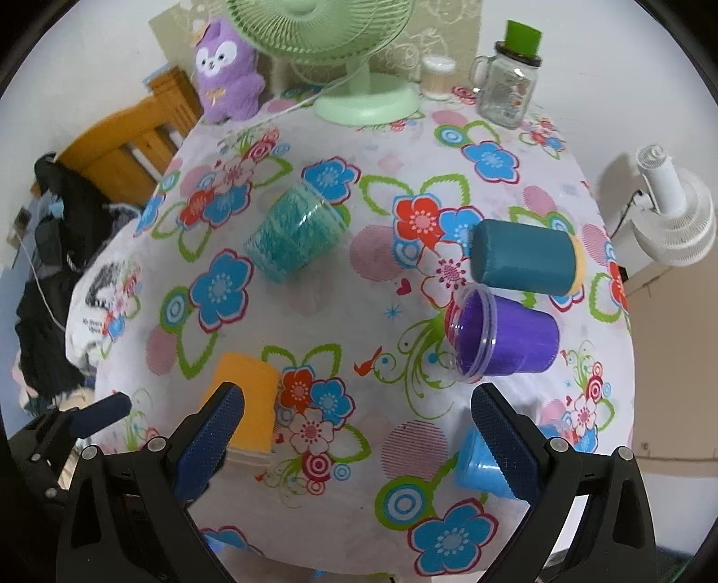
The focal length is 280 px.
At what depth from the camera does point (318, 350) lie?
9.67 inches

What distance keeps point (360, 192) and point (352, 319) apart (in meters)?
0.151

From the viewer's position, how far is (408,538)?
181 millimetres

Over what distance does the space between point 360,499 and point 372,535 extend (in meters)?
0.042

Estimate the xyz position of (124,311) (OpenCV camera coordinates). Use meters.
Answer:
(-0.323, 0.007, 0.283)

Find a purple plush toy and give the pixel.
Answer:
[229, 76]

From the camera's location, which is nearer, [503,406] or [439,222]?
[503,406]

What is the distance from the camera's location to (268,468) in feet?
0.702

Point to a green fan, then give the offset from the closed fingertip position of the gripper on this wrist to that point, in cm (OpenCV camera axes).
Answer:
(359, 89), offset (0.3, -37.5, 20.4)

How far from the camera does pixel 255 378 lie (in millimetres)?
206

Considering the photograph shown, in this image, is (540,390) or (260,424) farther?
(540,390)

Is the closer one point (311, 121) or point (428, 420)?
point (428, 420)

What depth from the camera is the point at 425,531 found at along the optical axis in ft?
0.597

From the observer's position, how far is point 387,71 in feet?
1.228

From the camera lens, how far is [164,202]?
1.113ft

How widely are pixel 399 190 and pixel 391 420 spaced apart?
24.2 centimetres

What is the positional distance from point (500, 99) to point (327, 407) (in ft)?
1.532

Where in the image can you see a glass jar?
[506, 85]

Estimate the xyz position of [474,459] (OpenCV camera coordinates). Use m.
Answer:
(0.082, 0.106, 0.159)

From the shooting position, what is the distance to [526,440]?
2.67 inches
